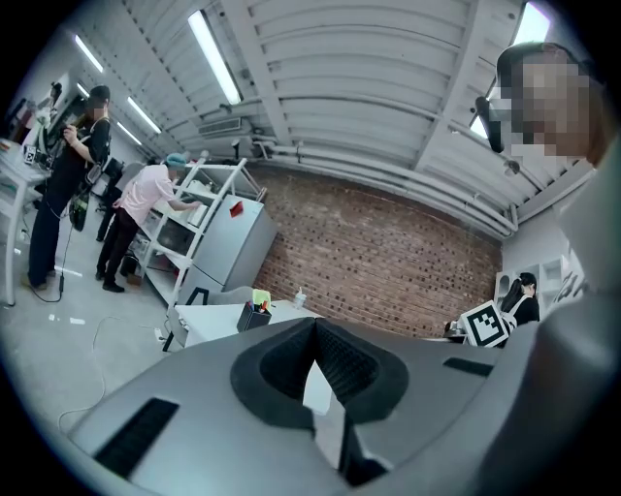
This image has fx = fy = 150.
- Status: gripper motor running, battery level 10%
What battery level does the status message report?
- The battery level is reported as 10%.
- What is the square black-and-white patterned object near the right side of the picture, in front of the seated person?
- It is a printed square marker, like a fiducial tag.
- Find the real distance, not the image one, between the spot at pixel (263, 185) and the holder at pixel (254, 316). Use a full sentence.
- The distance from the spot at pixel (263, 185) to the holder at pixel (254, 316) is 2.20 m.
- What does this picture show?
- A fisheye view from a gripper shows a bright workspace with a brick wall, several people, shelving and a white table.
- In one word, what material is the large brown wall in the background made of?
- Brick
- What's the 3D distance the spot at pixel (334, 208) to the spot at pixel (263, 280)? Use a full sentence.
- The direct distance between the spot at pixel (334, 208) and the spot at pixel (263, 280) works out to 1.31 m.
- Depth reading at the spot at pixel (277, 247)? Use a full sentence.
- The depth of the spot at pixel (277, 247) is 1.86 m.
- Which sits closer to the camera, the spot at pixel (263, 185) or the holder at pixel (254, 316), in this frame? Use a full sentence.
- Of the spot at pixel (263, 185) and the holder at pixel (254, 316), the one in front from the camera's view is the holder at pixel (254, 316).
